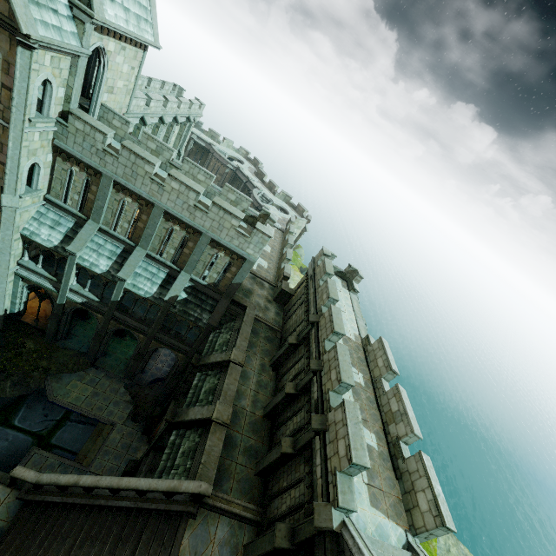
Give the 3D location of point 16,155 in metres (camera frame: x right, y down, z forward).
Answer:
(-12.82, -6.04, 13.65)

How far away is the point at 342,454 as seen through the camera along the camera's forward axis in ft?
29.7

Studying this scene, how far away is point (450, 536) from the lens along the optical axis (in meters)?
16.0

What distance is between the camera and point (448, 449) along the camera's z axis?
64375 mm

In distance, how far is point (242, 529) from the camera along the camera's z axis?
1100 centimetres

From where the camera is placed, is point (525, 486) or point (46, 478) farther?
point (525, 486)

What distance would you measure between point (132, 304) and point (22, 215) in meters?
8.00

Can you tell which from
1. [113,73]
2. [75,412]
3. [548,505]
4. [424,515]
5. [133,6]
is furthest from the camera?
[548,505]

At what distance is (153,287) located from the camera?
1883cm

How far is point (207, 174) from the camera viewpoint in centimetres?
1889

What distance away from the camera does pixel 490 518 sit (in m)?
53.2

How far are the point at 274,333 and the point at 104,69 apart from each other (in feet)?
63.8

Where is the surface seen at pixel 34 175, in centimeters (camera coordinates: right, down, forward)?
(-1381, -579, 1576)

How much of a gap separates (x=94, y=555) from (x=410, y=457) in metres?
11.7

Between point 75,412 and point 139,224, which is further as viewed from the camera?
point 75,412

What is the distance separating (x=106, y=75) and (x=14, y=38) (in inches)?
217

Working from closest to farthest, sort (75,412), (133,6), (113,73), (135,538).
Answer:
(135,538) < (133,6) < (113,73) < (75,412)

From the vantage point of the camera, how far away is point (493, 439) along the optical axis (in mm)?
79250

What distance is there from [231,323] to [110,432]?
11.4m

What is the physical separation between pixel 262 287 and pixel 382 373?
42.1ft

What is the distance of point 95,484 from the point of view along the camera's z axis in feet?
34.2

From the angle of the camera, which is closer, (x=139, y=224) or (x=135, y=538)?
(x=135, y=538)

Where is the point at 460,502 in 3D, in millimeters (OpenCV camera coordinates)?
(34535, 42410, 52500)
